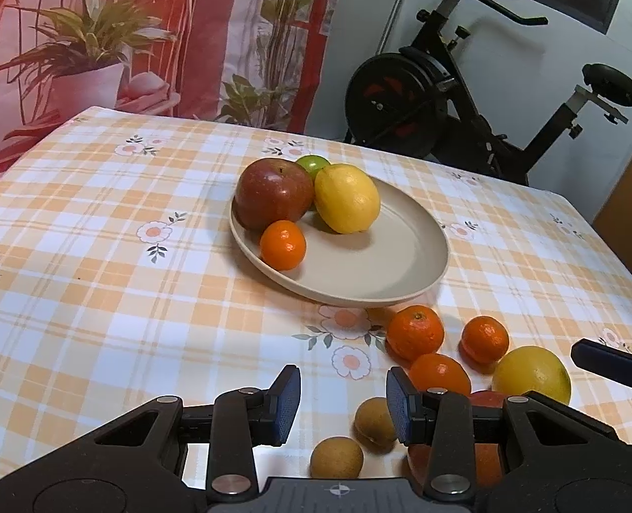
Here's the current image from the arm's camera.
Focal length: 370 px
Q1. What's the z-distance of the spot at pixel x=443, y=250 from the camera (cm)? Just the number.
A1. 32

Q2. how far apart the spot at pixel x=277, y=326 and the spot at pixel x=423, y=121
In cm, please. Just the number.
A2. 127

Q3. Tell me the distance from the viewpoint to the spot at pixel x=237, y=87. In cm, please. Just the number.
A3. 82

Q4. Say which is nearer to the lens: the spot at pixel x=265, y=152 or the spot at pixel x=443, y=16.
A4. spot at pixel x=265, y=152

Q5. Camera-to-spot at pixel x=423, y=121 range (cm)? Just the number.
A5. 131

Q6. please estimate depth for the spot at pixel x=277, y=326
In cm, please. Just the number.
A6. 25

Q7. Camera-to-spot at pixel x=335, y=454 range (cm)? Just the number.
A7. 17

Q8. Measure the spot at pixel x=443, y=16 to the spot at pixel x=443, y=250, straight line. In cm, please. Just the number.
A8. 122

